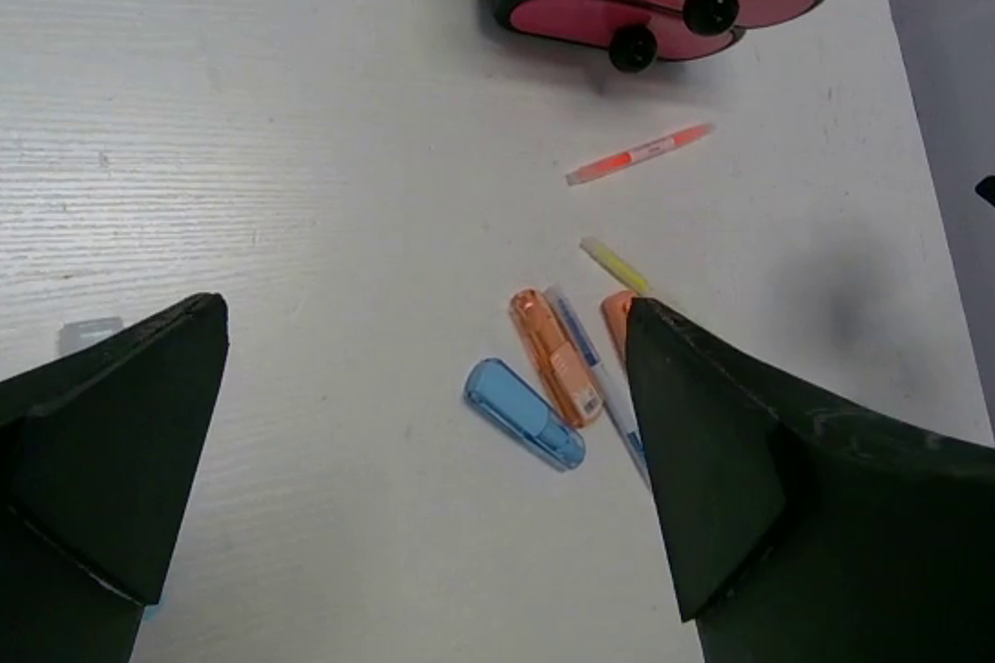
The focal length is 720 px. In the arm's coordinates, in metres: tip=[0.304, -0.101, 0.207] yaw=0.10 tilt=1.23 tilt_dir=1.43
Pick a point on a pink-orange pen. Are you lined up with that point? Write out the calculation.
Pink-orange pen: at (610, 165)
Where the gripper would land, going straight down: (183, 370)
Offset right in the picture ≈ 0.255 m
Offset up in the picture ≈ 0.143 m
Picture right, in the arm's axes = (cos(yaw), sin(yaw)) = (cos(0.10), sin(0.10)) = (0.995, 0.100)
Picture up, in the arm's axes = (-sin(yaw), cos(yaw)) = (-0.100, 0.995)
Move = offset right × picture right + offset up × picture up = 0.255 × (0.995, 0.100) + 0.143 × (-0.100, 0.995) = (0.239, 0.168) m
Goal = tip + move = (0.304, -0.101) + (0.239, 0.168) = (0.543, 0.067) m
Distance to move = √(0.239² + 0.168²) = 0.292 m
Lined up (within 0.02 m)? 0.292 ≥ 0.02, so no
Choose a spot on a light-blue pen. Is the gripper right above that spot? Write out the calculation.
Light-blue pen: at (577, 333)
Where the gripper would land, going straight down: (183, 370)
Offset right in the picture ≈ 0.221 m
Offset up in the picture ≈ 0.032 m
Picture right, in the arm's axes = (cos(yaw), sin(yaw)) = (cos(0.10), sin(0.10)) = (0.995, 0.100)
Picture up, in the arm's axes = (-sin(yaw), cos(yaw)) = (-0.100, 0.995)
Move = offset right × picture right + offset up × picture up = 0.221 × (0.995, 0.100) + 0.032 × (-0.100, 0.995) = (0.217, 0.054) m
Goal = tip + move = (0.304, -0.101) + (0.217, 0.054) = (0.521, -0.047) m
Distance to move = √(0.217² + 0.054²) = 0.224 m
Lined up (within 0.02 m)? 0.224 ≥ 0.02, so no
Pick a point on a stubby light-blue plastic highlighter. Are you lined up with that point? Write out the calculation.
Stubby light-blue plastic highlighter: at (501, 397)
Where the gripper would land, going straight down: (183, 370)
Offset right in the picture ≈ 0.161 m
Offset up in the picture ≈ -0.007 m
Picture right, in the arm's axes = (cos(yaw), sin(yaw)) = (cos(0.10), sin(0.10)) = (0.995, 0.100)
Picture up, in the arm's axes = (-sin(yaw), cos(yaw)) = (-0.100, 0.995)
Move = offset right × picture right + offset up × picture up = 0.161 × (0.995, 0.100) + (-0.007) × (-0.100, 0.995) = (0.161, 0.009) m
Goal = tip + move = (0.304, -0.101) + (0.161, 0.009) = (0.465, -0.092) m
Distance to move = √(0.161² + 0.009²) = 0.161 m
Lined up (within 0.02 m)? 0.161 ≥ 0.02, so no
